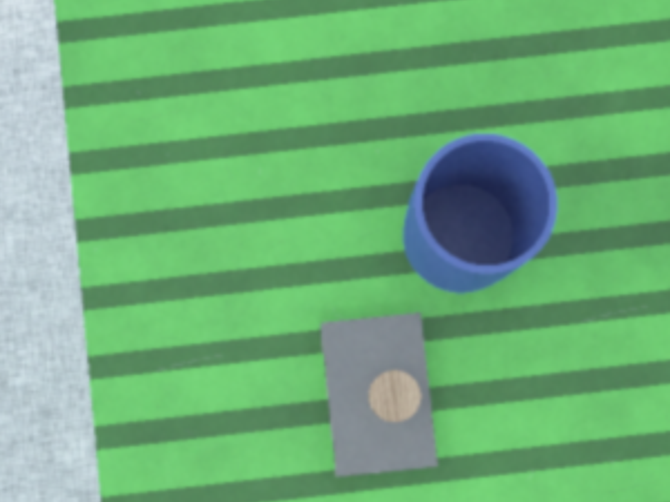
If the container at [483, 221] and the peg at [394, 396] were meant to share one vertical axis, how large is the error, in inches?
4.7

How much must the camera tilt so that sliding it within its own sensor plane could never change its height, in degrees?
10

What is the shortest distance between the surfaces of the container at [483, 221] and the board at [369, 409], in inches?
0.8

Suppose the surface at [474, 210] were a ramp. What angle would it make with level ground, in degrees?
0

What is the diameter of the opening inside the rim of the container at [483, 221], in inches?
2.9

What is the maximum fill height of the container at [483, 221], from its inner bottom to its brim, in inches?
3.9

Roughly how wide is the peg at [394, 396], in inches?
1.3

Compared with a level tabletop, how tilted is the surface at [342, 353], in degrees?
0

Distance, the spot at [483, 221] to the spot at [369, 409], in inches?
5.8

